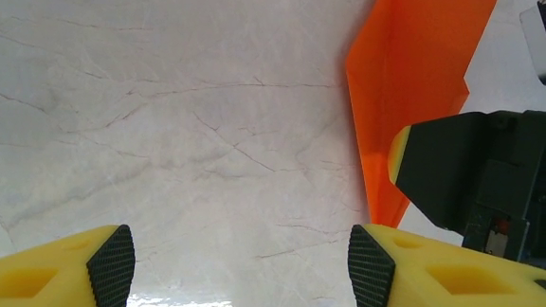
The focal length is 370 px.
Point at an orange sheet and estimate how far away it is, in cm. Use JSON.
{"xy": [408, 60], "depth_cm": 25.1}
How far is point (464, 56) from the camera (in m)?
0.224
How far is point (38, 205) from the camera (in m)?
0.162
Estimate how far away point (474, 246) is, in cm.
15.5
